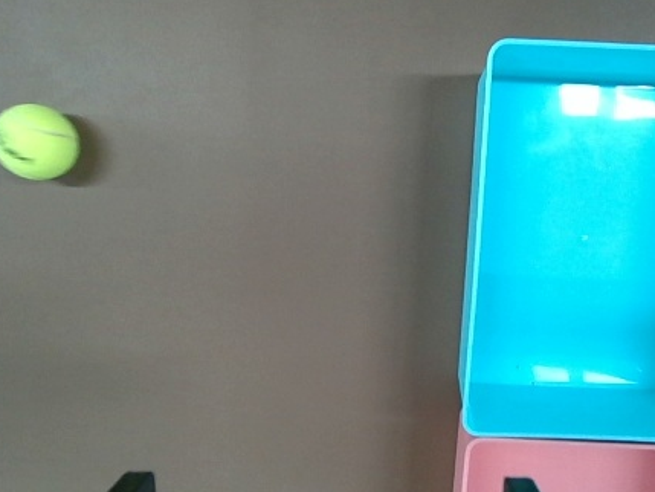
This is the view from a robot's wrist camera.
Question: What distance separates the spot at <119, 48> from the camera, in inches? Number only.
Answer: 22.4

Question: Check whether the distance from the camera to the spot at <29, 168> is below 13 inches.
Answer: No.

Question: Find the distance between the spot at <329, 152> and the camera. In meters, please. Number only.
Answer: 0.563

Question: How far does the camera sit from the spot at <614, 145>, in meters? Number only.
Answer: 0.539

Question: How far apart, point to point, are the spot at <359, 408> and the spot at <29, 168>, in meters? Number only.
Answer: 0.378

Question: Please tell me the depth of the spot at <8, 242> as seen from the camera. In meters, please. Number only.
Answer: 0.601

